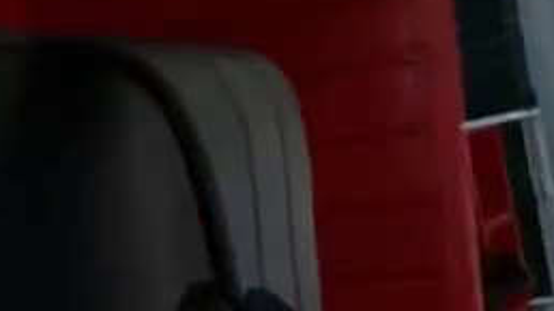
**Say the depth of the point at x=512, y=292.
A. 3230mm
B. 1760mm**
A.

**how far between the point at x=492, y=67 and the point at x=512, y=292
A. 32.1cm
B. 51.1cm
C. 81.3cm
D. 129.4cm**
D.

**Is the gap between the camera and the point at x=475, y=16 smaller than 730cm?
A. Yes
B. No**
A.

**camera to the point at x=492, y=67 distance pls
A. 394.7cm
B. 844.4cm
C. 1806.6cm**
A.

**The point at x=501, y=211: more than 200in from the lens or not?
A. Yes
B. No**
B.

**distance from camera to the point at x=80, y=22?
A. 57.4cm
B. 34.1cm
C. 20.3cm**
B.

